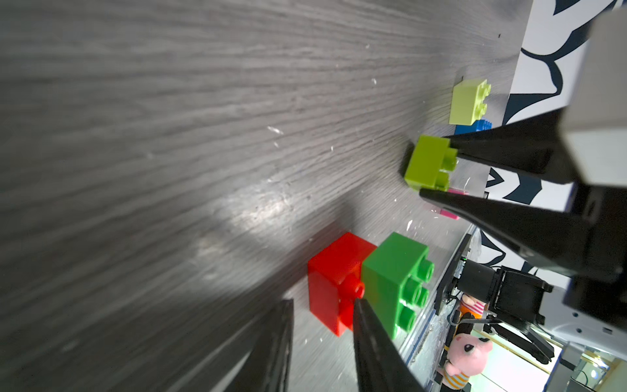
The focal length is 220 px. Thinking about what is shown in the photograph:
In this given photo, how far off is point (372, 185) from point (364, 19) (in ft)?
0.244

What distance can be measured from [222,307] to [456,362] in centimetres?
84.1

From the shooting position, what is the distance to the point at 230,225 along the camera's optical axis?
0.224ft

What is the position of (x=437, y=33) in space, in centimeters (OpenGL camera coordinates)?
(7.6, 9.4, -14.2)

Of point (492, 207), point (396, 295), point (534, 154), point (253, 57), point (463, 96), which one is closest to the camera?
point (253, 57)

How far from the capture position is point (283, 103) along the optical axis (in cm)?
7.1

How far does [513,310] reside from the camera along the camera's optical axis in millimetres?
360

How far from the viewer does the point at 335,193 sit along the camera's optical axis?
0.341 ft

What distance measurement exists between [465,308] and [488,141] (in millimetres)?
644

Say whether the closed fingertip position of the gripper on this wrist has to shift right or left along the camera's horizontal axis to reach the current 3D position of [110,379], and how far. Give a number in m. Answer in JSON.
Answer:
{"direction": "left", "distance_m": 0.052}

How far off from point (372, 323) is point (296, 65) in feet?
0.282

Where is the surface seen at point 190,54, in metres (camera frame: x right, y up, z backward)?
(-0.030, 0.029, -0.050)

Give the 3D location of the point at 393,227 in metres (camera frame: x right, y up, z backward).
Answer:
(0.057, -0.028, -0.169)

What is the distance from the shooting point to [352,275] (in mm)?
95

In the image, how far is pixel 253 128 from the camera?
2.60 inches

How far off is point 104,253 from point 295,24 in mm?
75

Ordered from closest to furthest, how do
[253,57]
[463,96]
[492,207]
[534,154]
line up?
[253,57], [492,207], [534,154], [463,96]

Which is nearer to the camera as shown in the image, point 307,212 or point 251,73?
point 251,73

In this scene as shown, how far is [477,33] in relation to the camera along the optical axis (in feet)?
0.687

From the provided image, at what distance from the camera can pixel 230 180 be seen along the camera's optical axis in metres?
0.065

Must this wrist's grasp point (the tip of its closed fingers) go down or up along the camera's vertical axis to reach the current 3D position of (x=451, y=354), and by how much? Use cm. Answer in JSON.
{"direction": "down", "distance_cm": 41.5}

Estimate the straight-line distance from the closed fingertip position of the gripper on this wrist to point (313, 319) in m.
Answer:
0.027

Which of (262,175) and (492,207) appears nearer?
(262,175)

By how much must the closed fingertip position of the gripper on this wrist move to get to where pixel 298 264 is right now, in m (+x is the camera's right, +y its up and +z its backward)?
(-0.009, 0.019, -0.002)

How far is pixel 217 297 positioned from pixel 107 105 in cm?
5.7

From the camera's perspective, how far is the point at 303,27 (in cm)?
7.0

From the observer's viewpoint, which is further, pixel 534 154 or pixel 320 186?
pixel 534 154
